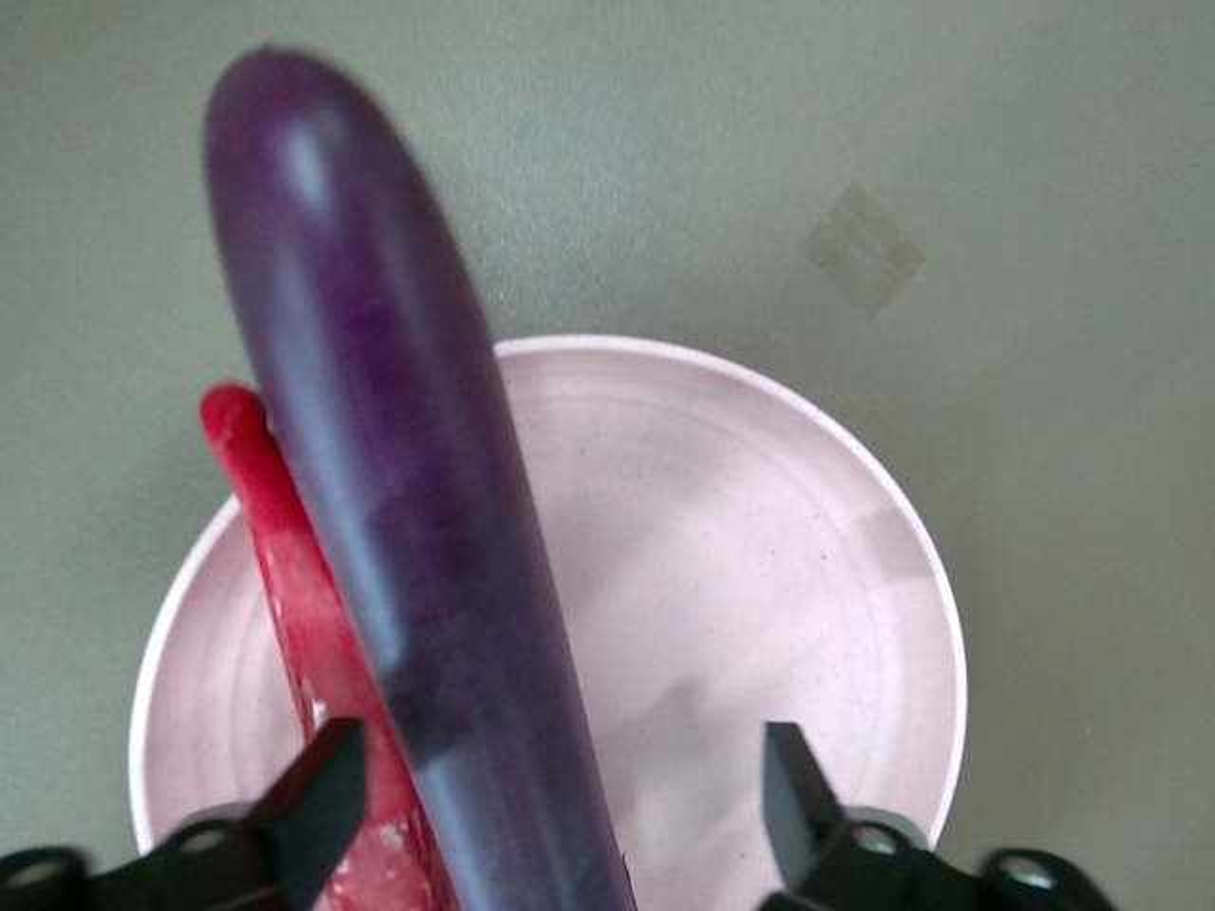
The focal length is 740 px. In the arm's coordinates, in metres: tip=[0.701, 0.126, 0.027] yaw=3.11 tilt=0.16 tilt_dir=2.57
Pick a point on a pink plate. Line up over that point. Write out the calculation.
Pink plate: pixel (748, 570)
Going straight down, the gripper lands at: (567, 741)
Gap right in the picture ≈ 0.051 m
Gap up in the picture ≈ 0.028 m
Picture right, in the arm's axes = (cos(yaw), sin(yaw)) = (cos(3.11), sin(3.11)) = (-1.000, 0.032)
Picture up, in the arm's axes = (-sin(yaw), cos(yaw)) = (-0.032, -1.000)
Move = gap right × picture right + gap up × picture up = 0.051 × (-1.000, 0.032) + 0.028 × (-0.032, -1.000) = (-0.052, -0.026) m
Goal = tip + move = (0.701, 0.126) + (-0.052, -0.026) = (0.649, 0.100) m
Distance to move = √((-0.052)² + (-0.026)²) = 0.058 m
Lined up before the move (within 0.02 m)? 0.058 ≥ 0.02, so no
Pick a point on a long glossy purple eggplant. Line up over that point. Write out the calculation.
Long glossy purple eggplant: pixel (361, 321)
Going straight down, the gripper lands at: (567, 741)
Gap right in the picture ≈ -0.034 m
Gap up in the picture ≈ 0.092 m
Picture right, in the arm's axes = (cos(yaw), sin(yaw)) = (cos(3.11), sin(3.11)) = (-1.000, 0.032)
Picture up, in the arm's axes = (-sin(yaw), cos(yaw)) = (-0.032, -1.000)
Move = gap right × picture right + gap up × picture up = -0.034 × (-1.000, 0.032) + 0.092 × (-0.032, -1.000) = (0.031, -0.093) m
Goal = tip + move = (0.701, 0.126) + (0.031, -0.093) = (0.732, 0.033) m
Distance to move = √(0.031² + (-0.093)²) = 0.098 m
Lined up before the move (within 0.02 m)? 0.098 ≥ 0.02, so no
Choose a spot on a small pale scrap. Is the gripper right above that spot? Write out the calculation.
Small pale scrap: pixel (862, 251)
Going straight down, the gripper lands at: (567, 741)
Gap right in the picture ≈ 0.084 m
Gap up in the picture ≈ 0.111 m
Picture right, in the arm's axes = (cos(yaw), sin(yaw)) = (cos(3.11), sin(3.11)) = (-1.000, 0.032)
Picture up, in the arm's axes = (-sin(yaw), cos(yaw)) = (-0.032, -1.000)
Move = gap right × picture right + gap up × picture up = 0.084 × (-1.000, 0.032) + 0.111 × (-0.032, -1.000) = (-0.088, -0.108) m
Goal = tip + move = (0.701, 0.126) + (-0.088, -0.108) = (0.613, 0.018) m
Distance to move = √((-0.088)² + (-0.108)²) = 0.139 m
Lined up (within 0.02 m)? 0.139 ≥ 0.02, so no
